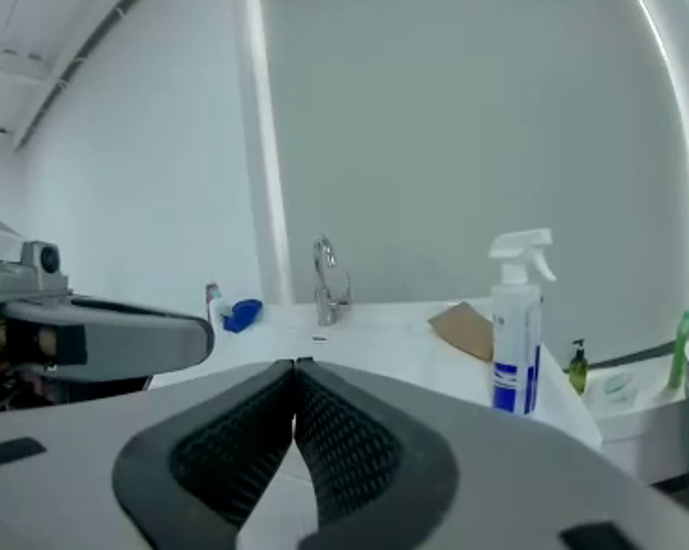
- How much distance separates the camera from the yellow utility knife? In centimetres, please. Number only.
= Yellow utility knife not visible.
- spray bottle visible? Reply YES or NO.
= YES.
